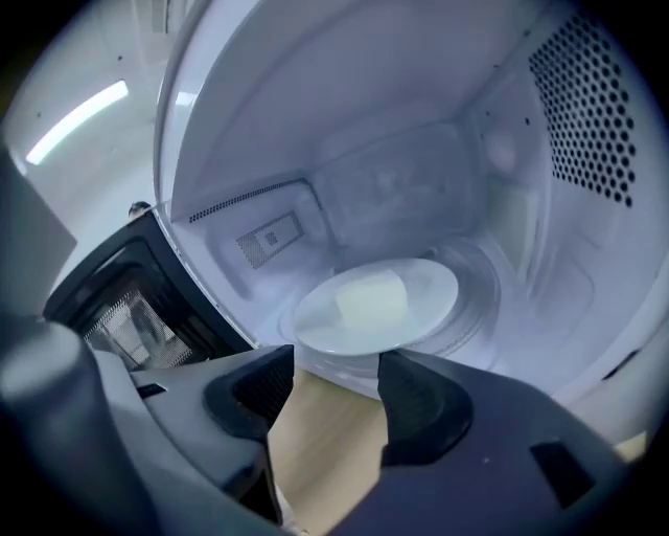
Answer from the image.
Find which of pixel 209,312 and pixel 281,359 lies farther from the camera. -> pixel 209,312
Find which of pixel 323,382 and pixel 307,415 lies farther from the camera. -> pixel 323,382
Depth reading at pixel 208,343 in centimetres? Digits only. -> 15.8
Depth to pixel 191,299, please. Report lengths in centimetres. Digits only. -> 14.3
what is distance of pixel 205,241 to the camera
Report lengths in centimetres. Digits only. -> 14.8
Report the point-to-point distance between pixel 191,299 and pixel 208,343. Report lengths in centimetres. Digits only. -> 6.1
